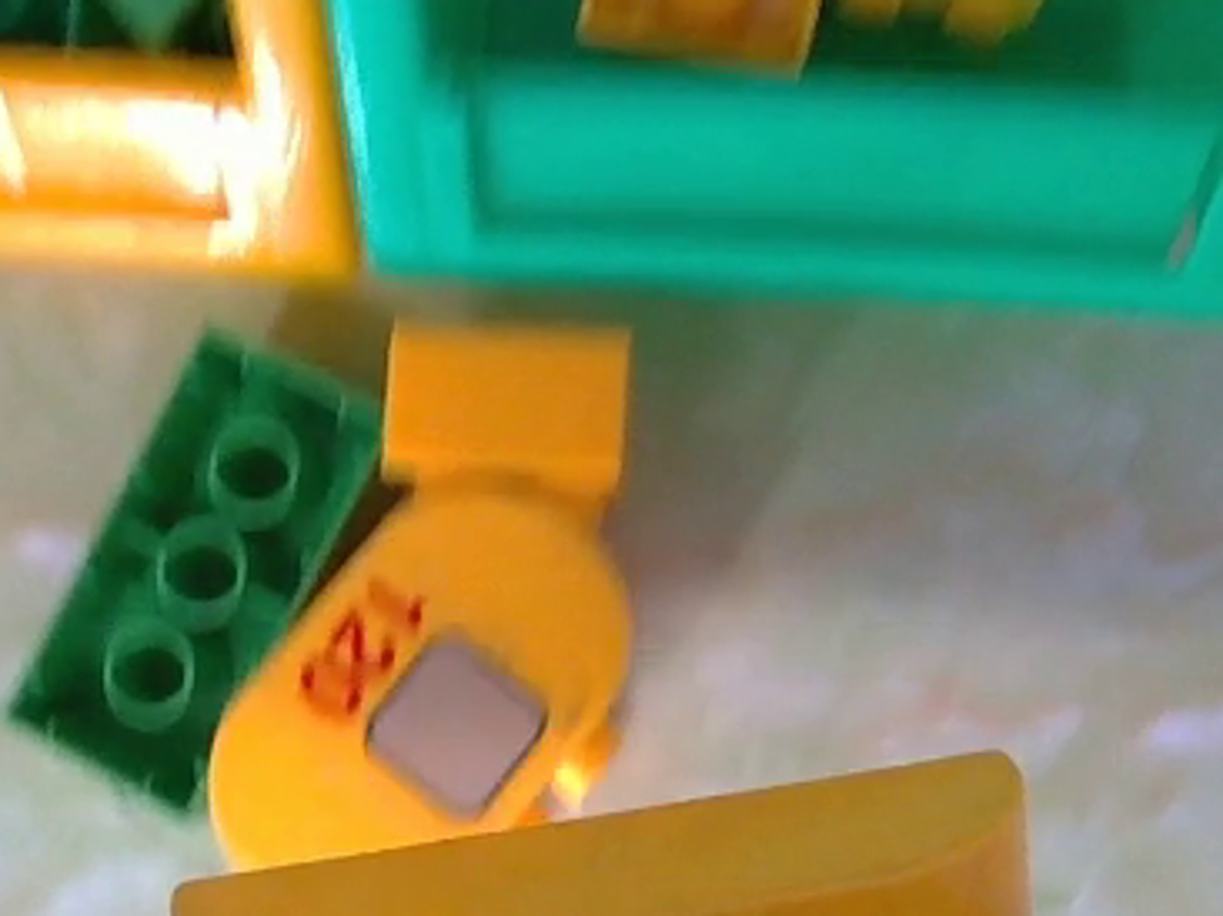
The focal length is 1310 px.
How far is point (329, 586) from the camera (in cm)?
18.4
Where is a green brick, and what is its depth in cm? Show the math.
Position in the image: (258, 463)
Opposite edges: (100, 763), (306, 369)
Size in pixels = sqrt((306 - 100)^2 + (763 - 369)^2) = 445 px
Physical size: about 6.3 cm
Distance from the camera = focal length * physical size / size in pixels = 1310 * 6.3 / 445 = 18.5 cm
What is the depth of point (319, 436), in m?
0.186
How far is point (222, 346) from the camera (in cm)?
18.6
